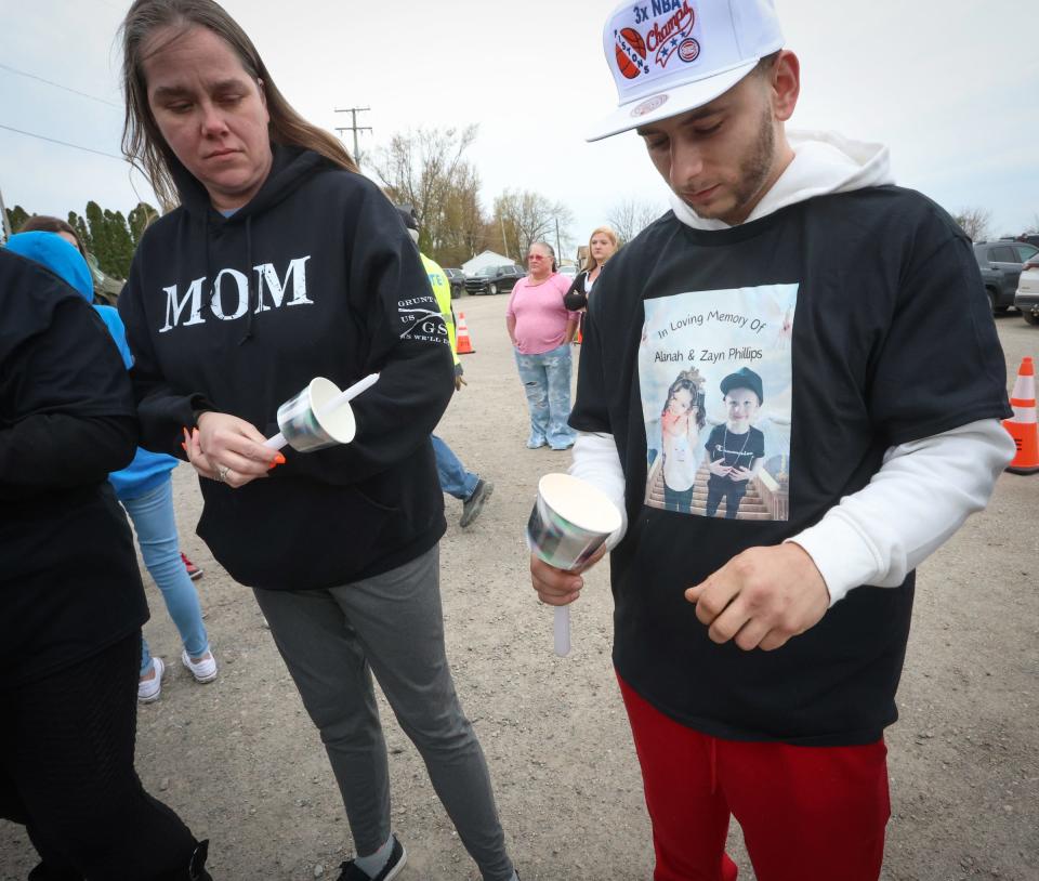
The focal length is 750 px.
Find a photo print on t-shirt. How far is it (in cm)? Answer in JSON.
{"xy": [719, 402], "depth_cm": 96.1}
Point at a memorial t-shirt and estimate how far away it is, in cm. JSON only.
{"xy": [822, 424], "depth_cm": 89.9}
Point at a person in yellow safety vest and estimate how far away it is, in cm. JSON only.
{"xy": [445, 455], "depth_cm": 317.6}
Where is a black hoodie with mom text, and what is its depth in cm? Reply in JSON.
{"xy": [281, 340], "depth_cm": 112.6}
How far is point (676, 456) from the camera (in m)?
1.001
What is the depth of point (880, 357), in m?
0.876
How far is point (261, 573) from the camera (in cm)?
120.2
